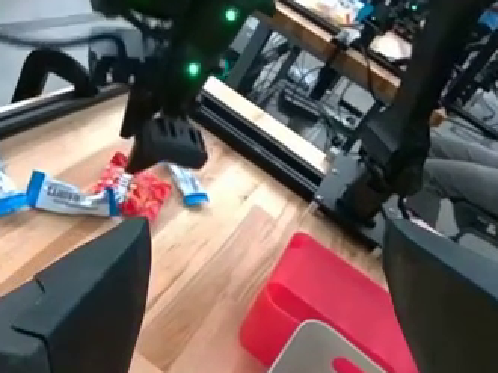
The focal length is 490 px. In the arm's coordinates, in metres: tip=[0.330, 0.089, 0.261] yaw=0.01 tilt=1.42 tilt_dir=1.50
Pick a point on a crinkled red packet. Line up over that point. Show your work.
Crinkled red packet: pixel (142, 192)
Going straight down, the gripper lands: below the picture
Error right in the picture ≈ 0.008 m
Error up in the picture ≈ 0.356 m
Picture right, in the arm's axes = (cos(yaw), sin(yaw)) = (cos(0.01), sin(0.01)) = (1.000, 0.010)
Picture up, in the arm's axes = (-sin(yaw), cos(yaw)) = (-0.010, 1.000)
Move = error right × picture right + error up × picture up = 0.008 × (1.000, 0.010) + 0.356 × (-0.010, 1.000) = (0.004, 0.356) m
New position = tip + move = (0.330, 0.089) + (0.004, 0.356) = (0.334, 0.445) m
Length of the move = √(0.004² + 0.356²) = 0.356 m
Lined up before the move (within 0.02 m)? 0.356 ≥ 0.02, so no
